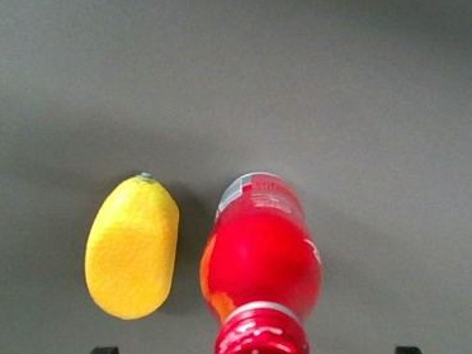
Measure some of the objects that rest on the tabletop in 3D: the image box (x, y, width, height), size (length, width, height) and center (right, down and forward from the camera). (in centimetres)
1. yellow lemon: [85, 174, 94, 146]; [7.4, 4.4, 4.3]; [-5.5, 3.7, 28.2] cm

